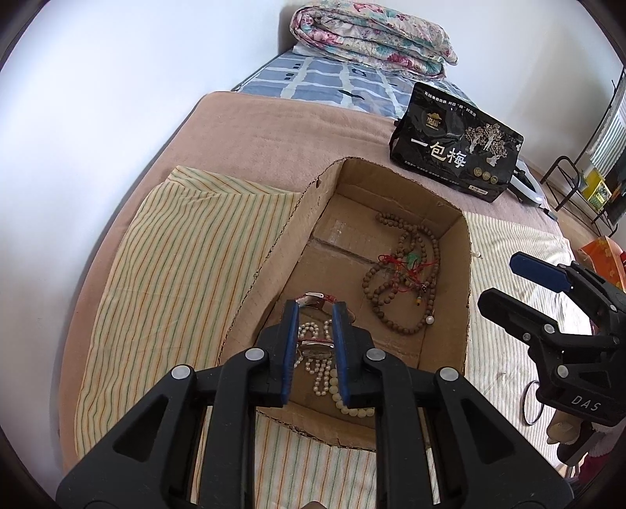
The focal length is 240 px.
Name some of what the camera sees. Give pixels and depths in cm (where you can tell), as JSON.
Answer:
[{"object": "red-strap watch", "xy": [317, 301], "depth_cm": 21.6}, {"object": "black snack bag", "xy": [456, 148], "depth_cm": 33.6}, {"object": "folded floral quilt", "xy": [372, 35]}, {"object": "pearl string", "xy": [317, 364]}, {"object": "green pendant", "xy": [412, 260], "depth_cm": 26.0}, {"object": "black ring", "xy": [533, 403]}]

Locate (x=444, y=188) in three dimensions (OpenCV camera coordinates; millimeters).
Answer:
(230, -104, 375)

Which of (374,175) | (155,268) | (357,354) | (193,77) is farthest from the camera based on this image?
(193,77)

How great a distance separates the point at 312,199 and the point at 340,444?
215 mm

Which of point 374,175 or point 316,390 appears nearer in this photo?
point 316,390

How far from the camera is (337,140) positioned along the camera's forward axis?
397 mm

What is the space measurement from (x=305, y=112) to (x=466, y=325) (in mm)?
457

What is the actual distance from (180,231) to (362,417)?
10.51 inches

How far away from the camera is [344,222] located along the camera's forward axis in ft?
0.921

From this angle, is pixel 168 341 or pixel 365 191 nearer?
pixel 168 341

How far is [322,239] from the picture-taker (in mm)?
262

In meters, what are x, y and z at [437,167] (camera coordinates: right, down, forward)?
(0.212, -0.137, 0.361)

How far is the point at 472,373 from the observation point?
204 mm

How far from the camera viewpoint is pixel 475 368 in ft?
0.679

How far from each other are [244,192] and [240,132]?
156mm

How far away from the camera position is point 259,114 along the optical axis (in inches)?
16.17

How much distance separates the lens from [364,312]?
0.228 meters

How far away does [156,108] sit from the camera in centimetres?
28.7
